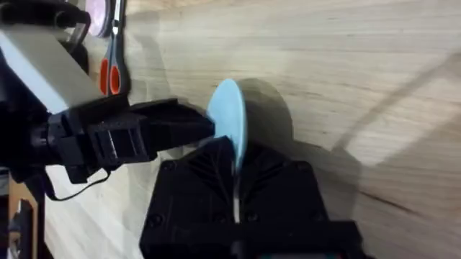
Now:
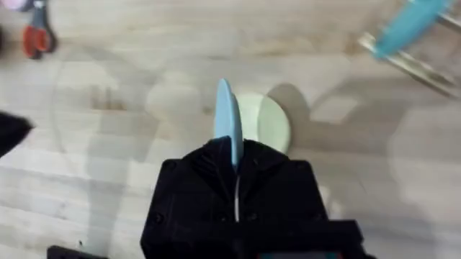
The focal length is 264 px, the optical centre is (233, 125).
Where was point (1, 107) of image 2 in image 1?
hidden
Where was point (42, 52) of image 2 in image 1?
[114, 94]
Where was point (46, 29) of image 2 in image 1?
[121, 64]
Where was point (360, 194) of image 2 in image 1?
out of view
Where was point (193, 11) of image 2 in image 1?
[341, 74]
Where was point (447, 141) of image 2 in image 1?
out of view
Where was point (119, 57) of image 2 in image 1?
hidden
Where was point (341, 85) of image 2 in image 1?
out of view
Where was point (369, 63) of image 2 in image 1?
out of view
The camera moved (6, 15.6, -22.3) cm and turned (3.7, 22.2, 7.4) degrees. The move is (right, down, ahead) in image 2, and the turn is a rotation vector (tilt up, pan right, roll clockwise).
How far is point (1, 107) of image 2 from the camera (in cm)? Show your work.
Same point in image 1: hidden, so can't triangulate
Estimated depth ≈ 58.4 cm
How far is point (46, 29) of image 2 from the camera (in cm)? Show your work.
Same point in image 1: (121, 64)
Lens distortion: small
Corrected for the turn = (121, 64) rotated by (-3.7, -22.2, -7.4) degrees = (-39, 93)
Shift in x = -39 − 46 = -85 px
Pixels from centre = -39 − 233 = -272 px
Depth = (focal length × move right − pixels from centre × move ahead) / shift = (264 × 6 − (-272) × (-22.3)) / (-85) = (1584 − 6065.6) / (-85) = -4481.6 / (-85) = 52.7 cm
